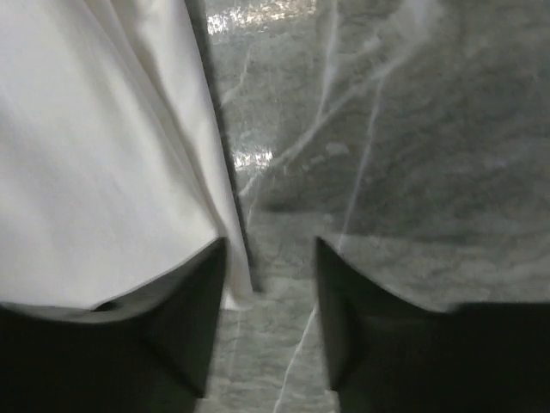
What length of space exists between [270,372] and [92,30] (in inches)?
8.75

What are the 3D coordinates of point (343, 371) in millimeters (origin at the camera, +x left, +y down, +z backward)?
(-15, 40, -82)

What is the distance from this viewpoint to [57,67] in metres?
0.154

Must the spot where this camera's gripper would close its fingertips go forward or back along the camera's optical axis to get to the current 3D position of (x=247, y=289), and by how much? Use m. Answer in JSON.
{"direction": "forward", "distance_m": 0.046}

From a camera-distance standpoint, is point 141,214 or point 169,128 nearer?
point 169,128

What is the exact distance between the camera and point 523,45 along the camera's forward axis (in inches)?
4.10

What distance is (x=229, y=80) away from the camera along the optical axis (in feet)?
0.447

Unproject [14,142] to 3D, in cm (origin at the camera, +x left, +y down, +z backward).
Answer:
(15.1, -3.5, -18.8)

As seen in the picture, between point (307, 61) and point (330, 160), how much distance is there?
40 mm

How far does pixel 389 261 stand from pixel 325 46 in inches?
3.86

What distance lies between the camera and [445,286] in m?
0.157

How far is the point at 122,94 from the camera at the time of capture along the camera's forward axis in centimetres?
15.3

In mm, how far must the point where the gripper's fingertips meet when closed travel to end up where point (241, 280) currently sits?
53

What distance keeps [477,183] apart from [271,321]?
0.136 meters

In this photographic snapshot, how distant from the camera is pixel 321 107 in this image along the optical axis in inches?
5.17

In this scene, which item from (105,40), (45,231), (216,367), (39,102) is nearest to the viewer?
(105,40)

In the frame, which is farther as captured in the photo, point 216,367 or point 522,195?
point 216,367

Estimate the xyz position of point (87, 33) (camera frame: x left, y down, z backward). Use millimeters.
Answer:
(83, -73, -142)

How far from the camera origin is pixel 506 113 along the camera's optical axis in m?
0.115

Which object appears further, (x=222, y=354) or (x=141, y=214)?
(x=222, y=354)

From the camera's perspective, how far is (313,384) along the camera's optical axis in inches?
8.89

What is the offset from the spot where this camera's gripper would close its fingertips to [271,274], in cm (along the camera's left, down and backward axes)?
(0.1, 1.9, -3.5)

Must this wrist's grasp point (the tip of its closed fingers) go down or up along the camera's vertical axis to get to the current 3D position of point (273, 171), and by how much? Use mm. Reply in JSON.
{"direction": "up", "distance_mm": 33}

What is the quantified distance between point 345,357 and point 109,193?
0.530ft

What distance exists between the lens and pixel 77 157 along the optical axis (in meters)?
0.181

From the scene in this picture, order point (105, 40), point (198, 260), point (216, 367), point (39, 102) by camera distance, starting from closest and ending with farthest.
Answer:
point (198, 260)
point (105, 40)
point (39, 102)
point (216, 367)

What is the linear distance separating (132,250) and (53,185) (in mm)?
59
